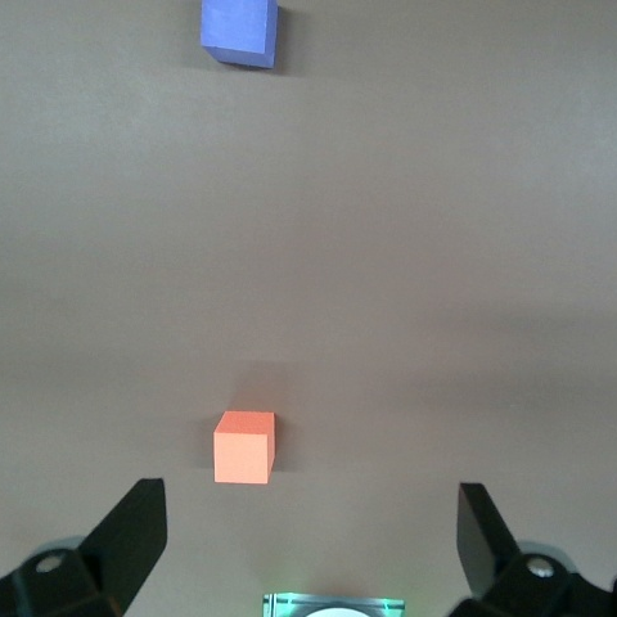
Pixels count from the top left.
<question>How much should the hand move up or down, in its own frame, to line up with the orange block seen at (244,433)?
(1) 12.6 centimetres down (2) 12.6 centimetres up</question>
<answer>1</answer>
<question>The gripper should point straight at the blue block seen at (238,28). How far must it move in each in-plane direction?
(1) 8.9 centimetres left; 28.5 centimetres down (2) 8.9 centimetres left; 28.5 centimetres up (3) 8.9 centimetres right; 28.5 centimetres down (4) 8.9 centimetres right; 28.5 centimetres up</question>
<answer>2</answer>
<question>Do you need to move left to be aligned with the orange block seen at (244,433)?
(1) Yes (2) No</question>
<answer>1</answer>
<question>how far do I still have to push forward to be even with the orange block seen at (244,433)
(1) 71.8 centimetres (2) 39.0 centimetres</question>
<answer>2</answer>
